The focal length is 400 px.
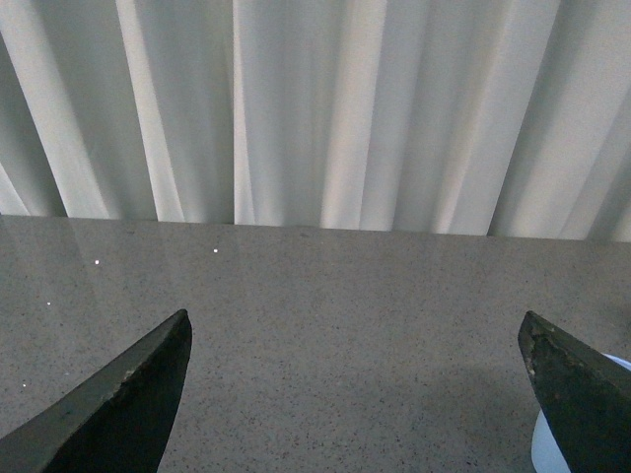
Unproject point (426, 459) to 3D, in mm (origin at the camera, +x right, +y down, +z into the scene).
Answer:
(96, 187, 335)

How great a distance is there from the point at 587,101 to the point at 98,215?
0.779 m

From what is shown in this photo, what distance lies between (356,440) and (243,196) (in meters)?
0.420

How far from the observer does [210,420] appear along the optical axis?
36.2 cm

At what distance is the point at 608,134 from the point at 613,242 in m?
0.209

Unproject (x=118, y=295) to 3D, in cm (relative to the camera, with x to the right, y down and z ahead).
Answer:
(-25.7, 7.0, 51.3)

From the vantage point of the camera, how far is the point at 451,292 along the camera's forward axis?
53.6 cm

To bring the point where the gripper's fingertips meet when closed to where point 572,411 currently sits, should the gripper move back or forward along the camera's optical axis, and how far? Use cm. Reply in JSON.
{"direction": "back", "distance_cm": 2.1}

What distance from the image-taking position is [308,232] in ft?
2.202

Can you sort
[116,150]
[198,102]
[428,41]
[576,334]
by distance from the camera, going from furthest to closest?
[116,150] > [198,102] > [428,41] > [576,334]

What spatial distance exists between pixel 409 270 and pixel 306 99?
0.299 metres

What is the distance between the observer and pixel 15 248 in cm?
60.5

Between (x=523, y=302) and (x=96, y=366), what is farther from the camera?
(x=523, y=302)

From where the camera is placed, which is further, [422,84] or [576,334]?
[422,84]

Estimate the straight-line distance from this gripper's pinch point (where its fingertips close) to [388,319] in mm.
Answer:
400

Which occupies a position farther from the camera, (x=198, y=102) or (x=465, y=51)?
(x=198, y=102)

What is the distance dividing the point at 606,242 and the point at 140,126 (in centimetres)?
78.3

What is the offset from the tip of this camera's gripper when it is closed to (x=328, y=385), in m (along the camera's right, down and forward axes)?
(0.005, 0.125, 0.297)

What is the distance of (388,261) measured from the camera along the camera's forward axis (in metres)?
0.598

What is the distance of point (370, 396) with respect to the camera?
1.275ft

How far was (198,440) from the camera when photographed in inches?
13.54

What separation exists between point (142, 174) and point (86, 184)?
9.0 cm

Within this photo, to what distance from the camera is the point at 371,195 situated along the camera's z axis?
644mm

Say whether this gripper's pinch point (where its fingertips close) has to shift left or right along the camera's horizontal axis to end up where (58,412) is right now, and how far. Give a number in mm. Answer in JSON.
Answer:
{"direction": "left", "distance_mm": 51}

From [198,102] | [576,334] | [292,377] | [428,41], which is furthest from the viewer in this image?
[198,102]

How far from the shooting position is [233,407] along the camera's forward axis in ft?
1.226

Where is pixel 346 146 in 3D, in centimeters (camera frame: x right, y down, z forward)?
(4.7, -14.4, 59.1)
